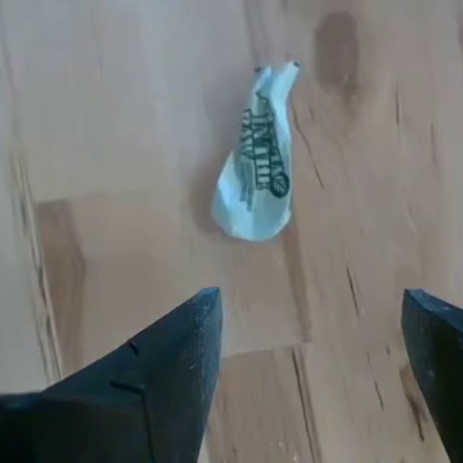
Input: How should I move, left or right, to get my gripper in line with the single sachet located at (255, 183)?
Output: left
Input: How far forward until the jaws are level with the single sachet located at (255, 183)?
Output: about 4.5 centimeters
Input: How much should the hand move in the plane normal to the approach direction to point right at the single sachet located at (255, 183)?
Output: left 1.8 centimeters / up 2.1 centimeters
